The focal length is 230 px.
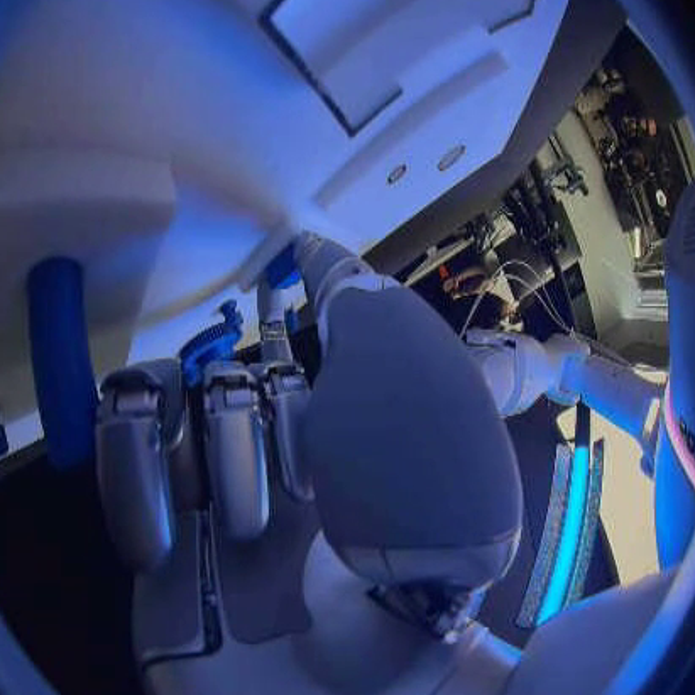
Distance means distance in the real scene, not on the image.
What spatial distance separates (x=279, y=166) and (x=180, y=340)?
13.7 cm

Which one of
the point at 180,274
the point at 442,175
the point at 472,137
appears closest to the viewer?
the point at 180,274

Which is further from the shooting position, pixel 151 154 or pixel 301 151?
pixel 301 151

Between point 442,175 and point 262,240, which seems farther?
point 442,175

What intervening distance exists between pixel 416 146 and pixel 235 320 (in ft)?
0.48

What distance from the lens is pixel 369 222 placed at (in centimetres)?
16.0

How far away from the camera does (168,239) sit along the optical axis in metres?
0.07

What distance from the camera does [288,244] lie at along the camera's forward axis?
11.4cm

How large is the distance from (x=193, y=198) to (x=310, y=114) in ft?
0.15

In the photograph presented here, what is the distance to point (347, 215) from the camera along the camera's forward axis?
12.8 cm

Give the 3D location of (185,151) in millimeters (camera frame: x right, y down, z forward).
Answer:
(-45, -45, 44)

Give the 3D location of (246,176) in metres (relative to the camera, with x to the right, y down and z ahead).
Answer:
(-0.036, -0.050, 0.069)

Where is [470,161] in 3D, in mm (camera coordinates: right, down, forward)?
(110, -128, 158)

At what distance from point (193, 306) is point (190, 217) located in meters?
0.07

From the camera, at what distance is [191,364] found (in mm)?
170

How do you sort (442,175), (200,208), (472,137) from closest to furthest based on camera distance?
(200,208)
(472,137)
(442,175)

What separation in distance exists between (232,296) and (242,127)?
0.11m

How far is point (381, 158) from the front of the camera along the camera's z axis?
0.306ft

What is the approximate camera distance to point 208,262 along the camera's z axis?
0.317 ft

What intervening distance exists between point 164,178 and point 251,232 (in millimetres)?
55

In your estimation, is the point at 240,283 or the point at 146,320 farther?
the point at 240,283

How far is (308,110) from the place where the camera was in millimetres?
59

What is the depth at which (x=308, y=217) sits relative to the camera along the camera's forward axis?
11.8 cm
